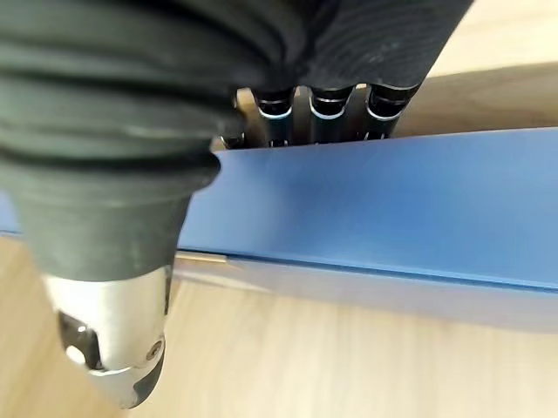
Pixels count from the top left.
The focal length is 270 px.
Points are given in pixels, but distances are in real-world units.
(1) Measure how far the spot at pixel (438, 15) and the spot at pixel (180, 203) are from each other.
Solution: The 3D distance between the spot at pixel (438, 15) and the spot at pixel (180, 203) comes to 0.085 m.
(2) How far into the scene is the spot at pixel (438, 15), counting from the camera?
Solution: In this image, the depth of the spot at pixel (438, 15) is roughly 0.070 m.
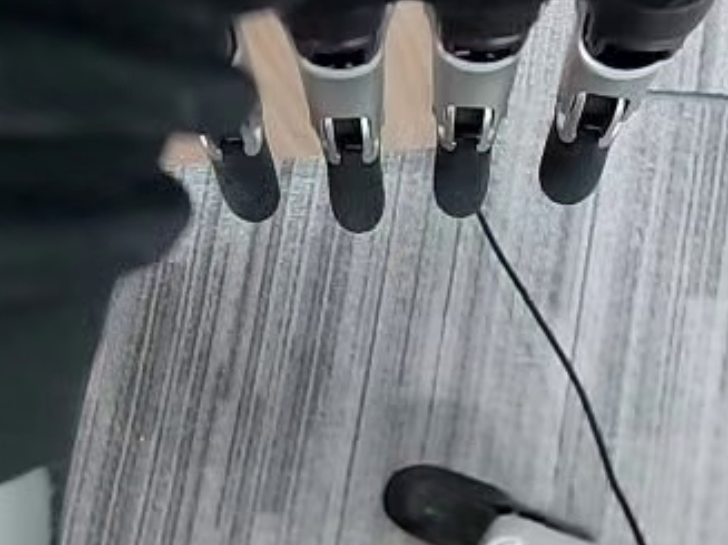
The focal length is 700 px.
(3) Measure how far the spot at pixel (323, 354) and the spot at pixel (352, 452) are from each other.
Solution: The 3D distance between the spot at pixel (323, 354) and the spot at pixel (352, 452) comes to 0.092 m.
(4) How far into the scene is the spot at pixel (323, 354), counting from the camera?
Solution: In this image, the depth of the spot at pixel (323, 354) is roughly 0.628 m.
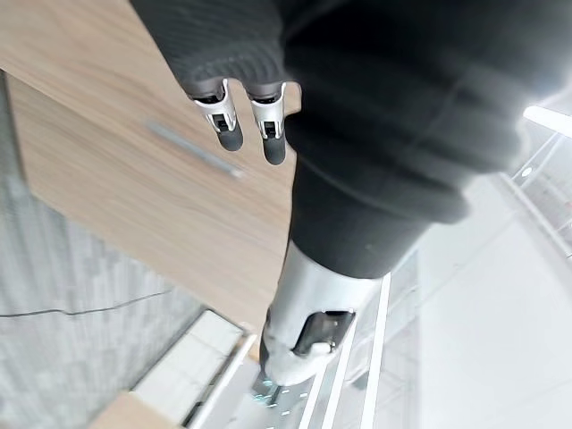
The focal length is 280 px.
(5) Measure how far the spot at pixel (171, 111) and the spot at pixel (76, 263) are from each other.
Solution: The 3D distance between the spot at pixel (171, 111) and the spot at pixel (76, 263) comes to 0.971 m.
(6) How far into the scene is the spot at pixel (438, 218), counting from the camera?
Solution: In this image, the depth of the spot at pixel (438, 218) is roughly 0.062 m.
